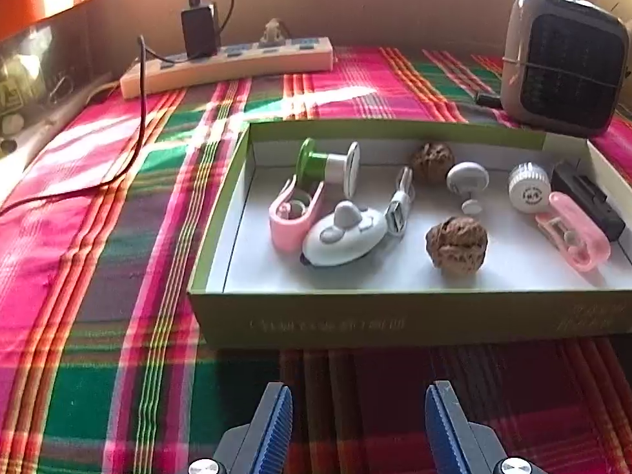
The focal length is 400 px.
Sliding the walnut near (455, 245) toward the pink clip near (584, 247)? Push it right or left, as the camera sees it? Right
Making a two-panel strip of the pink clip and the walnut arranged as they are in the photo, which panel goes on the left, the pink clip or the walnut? The walnut
